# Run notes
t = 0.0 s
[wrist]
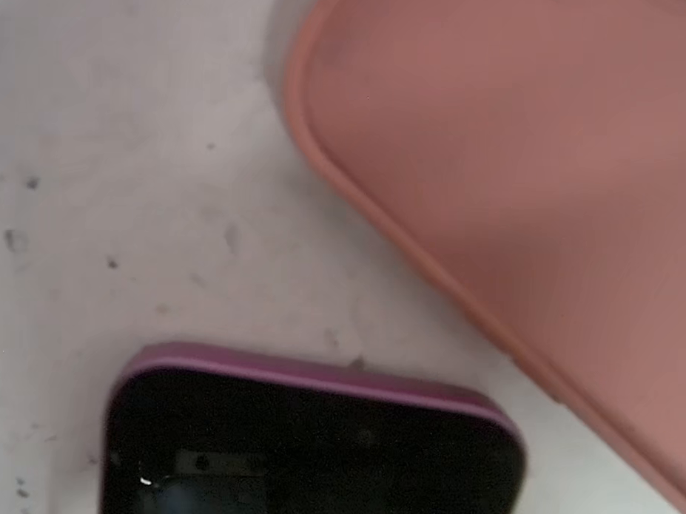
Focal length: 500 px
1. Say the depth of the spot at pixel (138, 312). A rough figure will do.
About 3 inches from the camera.
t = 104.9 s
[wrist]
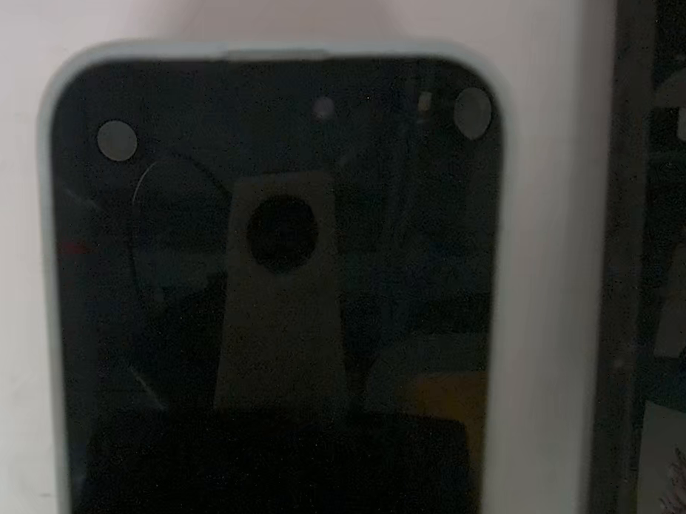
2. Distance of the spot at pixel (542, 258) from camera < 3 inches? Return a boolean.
false
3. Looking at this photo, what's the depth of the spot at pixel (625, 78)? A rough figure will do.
Roughly 4 inches.
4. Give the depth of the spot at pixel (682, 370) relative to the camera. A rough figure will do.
Depth: 4 inches.
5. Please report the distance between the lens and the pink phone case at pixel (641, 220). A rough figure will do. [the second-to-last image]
Roughly 3 inches from the viewpoint.
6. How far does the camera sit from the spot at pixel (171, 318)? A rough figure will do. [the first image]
It's roughly 3 inches from the lens.
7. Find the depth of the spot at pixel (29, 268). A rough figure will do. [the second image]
Around 4 inches.
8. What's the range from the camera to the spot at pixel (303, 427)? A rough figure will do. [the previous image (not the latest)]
It's 3 inches away.
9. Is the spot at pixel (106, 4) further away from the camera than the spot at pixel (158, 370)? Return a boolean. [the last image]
true
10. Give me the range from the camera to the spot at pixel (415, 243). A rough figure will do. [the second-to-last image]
About 3 inches from the camera.
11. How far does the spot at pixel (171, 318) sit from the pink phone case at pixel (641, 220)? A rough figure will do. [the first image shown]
Straight line: 3 inches.
